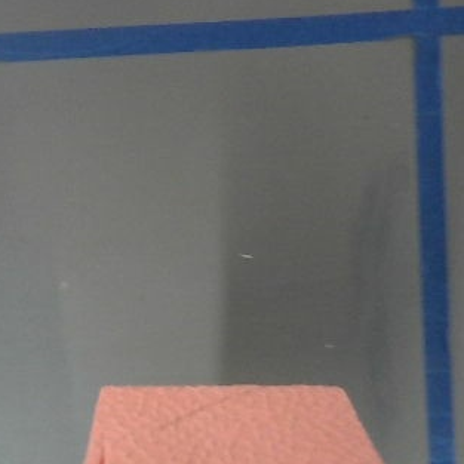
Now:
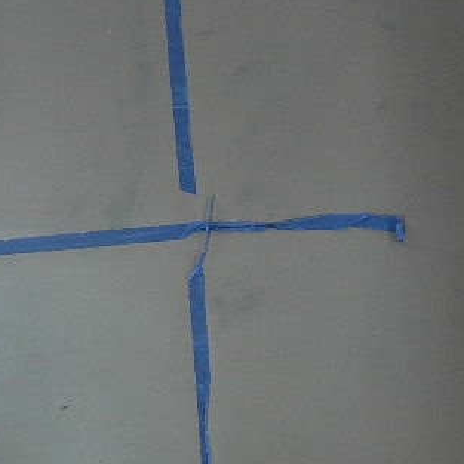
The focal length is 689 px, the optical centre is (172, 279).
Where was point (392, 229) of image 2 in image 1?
out of view
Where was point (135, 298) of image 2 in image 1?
out of view
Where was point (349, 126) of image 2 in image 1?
out of view
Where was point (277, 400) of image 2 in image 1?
out of view
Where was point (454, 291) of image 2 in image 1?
out of view
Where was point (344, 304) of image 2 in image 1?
out of view
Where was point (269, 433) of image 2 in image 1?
out of view
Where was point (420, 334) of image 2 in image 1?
out of view
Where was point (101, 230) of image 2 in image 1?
out of view
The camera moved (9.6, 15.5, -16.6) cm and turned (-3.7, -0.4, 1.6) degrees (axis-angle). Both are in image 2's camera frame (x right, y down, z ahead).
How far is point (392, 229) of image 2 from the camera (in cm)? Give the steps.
Same point in image 1: out of view, so can't triangulate
Estimated depth ≈ 43.6 cm
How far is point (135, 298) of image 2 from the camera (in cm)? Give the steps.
Same point in image 1: out of view, so can't triangulate
Estimated depth ≈ 44.2 cm
